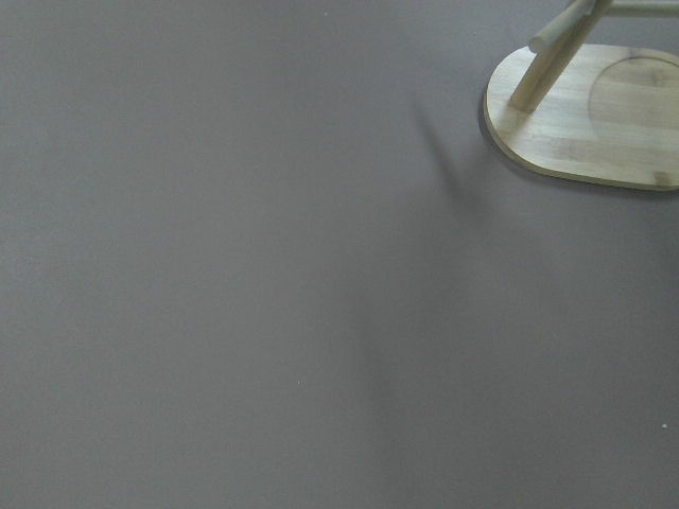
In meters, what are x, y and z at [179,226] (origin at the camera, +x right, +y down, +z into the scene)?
(-0.132, -0.026, 0.408)

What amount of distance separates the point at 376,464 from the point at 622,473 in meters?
0.184

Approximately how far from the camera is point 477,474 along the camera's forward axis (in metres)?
0.364

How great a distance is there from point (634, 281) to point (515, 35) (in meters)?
0.249

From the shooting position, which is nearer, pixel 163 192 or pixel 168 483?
pixel 168 483

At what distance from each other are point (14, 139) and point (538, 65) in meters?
0.441

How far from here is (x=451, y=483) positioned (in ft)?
1.187

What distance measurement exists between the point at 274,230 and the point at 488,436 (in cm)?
23.2

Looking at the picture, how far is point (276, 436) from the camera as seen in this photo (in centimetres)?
36.7

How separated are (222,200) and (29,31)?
251 mm

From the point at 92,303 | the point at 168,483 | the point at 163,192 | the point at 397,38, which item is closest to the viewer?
the point at 168,483

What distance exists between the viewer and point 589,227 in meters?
0.417

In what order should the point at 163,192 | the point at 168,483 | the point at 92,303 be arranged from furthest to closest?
the point at 163,192 → the point at 92,303 → the point at 168,483

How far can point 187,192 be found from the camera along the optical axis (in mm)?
416

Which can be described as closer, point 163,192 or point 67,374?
point 67,374

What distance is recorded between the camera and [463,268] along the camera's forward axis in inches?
15.92

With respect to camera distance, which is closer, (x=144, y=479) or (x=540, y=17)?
(x=144, y=479)

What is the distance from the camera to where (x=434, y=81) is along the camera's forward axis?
0.450m

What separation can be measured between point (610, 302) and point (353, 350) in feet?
0.696

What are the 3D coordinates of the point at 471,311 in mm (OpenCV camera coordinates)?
(105, 43, 395)

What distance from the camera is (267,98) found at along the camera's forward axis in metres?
0.441

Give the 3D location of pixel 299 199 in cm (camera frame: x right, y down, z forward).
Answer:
(-3.4, -4.9, 41.6)

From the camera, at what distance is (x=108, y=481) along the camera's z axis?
35.6cm
